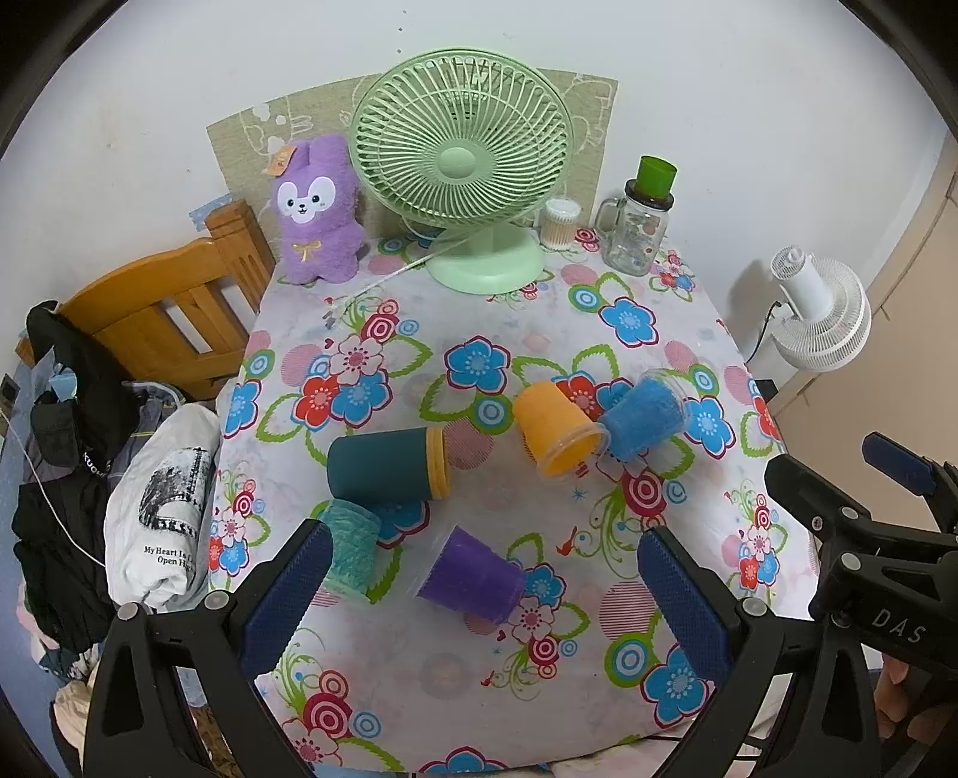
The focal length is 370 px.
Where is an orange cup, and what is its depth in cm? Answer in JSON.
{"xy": [557, 428], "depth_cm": 31.5}
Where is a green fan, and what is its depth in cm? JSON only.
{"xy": [460, 139], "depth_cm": 25.5}
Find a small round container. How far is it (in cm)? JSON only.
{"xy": [560, 214], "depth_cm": 48.3}
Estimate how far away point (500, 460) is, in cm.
37.1
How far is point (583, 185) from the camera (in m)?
0.510
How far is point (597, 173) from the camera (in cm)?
48.9
